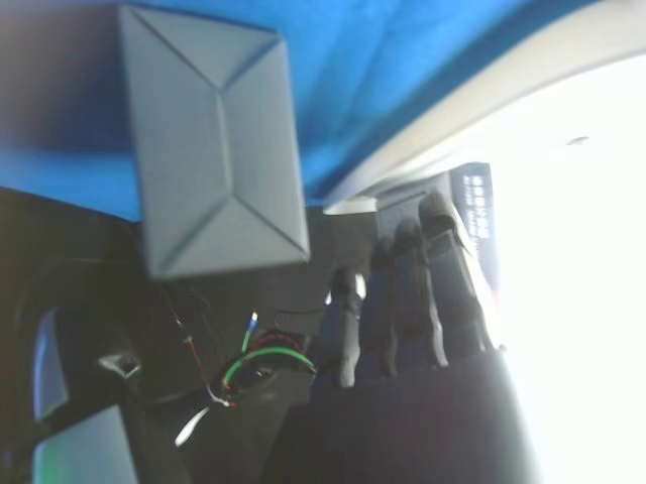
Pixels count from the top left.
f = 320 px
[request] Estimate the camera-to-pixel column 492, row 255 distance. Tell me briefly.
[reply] 9 inches, roughly.
